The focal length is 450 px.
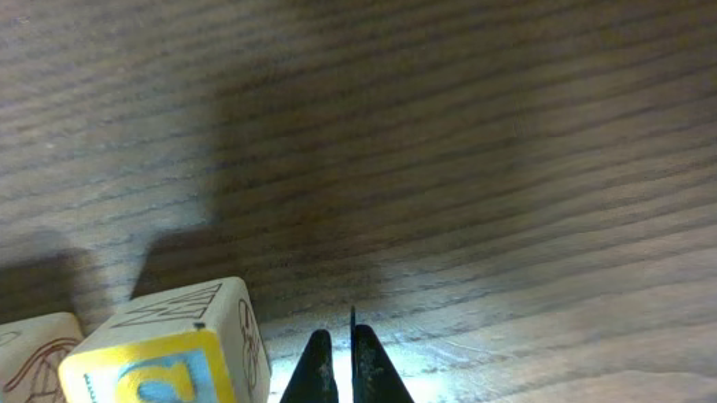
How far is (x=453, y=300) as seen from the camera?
0.365ft

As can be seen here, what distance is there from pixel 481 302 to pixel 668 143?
0.059m

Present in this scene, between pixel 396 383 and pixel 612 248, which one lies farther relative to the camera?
pixel 612 248

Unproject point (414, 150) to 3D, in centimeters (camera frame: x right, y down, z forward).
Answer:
(1.3, -1.2, 10.6)

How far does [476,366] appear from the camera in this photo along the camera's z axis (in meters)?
0.114

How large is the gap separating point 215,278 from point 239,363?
27 mm

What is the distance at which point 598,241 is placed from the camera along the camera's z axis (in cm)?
11.2

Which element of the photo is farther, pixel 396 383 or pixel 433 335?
pixel 433 335

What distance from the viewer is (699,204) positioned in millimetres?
113

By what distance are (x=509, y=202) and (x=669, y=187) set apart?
0.131 feet

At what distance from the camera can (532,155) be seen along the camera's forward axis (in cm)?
10.8

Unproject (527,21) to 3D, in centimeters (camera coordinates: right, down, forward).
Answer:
(3.8, -4.1, 10.4)

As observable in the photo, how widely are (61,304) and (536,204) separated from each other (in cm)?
11.8

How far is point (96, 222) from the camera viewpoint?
0.102 metres

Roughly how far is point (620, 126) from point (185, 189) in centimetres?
10.4

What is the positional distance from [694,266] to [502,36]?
2.97 inches

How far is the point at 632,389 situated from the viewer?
0.388 ft

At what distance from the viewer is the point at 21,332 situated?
9.3 cm

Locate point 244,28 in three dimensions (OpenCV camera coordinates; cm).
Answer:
(-2.6, -3.9, 9.9)

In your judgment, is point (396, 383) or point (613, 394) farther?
point (613, 394)

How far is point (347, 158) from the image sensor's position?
0.344 feet
